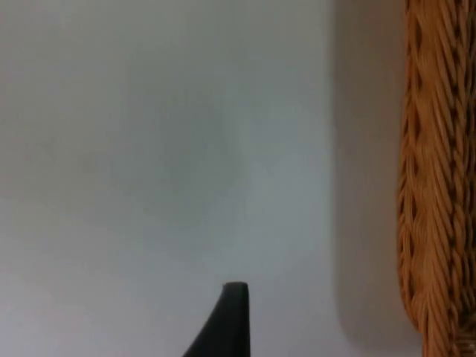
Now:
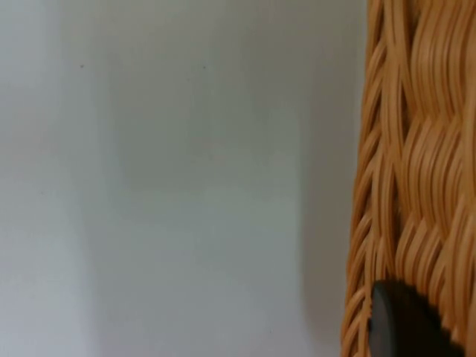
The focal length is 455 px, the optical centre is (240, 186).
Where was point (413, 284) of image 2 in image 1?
moved
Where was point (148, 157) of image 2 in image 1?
[145, 251]
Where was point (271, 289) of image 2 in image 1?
[273, 334]
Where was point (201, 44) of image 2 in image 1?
[170, 162]
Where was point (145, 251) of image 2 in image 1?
[158, 321]
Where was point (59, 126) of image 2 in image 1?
[77, 245]
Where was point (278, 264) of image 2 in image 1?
[275, 312]
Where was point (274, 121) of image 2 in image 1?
[244, 201]
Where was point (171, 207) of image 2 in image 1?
[171, 284]
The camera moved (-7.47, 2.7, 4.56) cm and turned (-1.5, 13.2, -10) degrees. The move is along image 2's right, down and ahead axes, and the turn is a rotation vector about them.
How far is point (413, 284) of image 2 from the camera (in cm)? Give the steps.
In image 1: it moved, so can't triangulate
Estimated depth ≈ 12.3 cm
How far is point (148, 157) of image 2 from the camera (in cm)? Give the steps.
In image 1: (145, 251)
Lens distortion: small
Corrected for the turn = (145, 251) rotated by (1.5, -13.2, 10) degrees = (19, 215)
Shift in x = 19 − 148 = -129 px
Pixels from centre = 19 − 240 = -221 px
Depth = (focal length × move right − pixels from centre × move ahead) ÷ shift = (455 × (-7.47) − (-221) × 4.56) ÷ (-129) = (-3398.85 − (-1007.76)) ÷ (-129) = -2391.09 ÷ (-129) = 18.5 cm
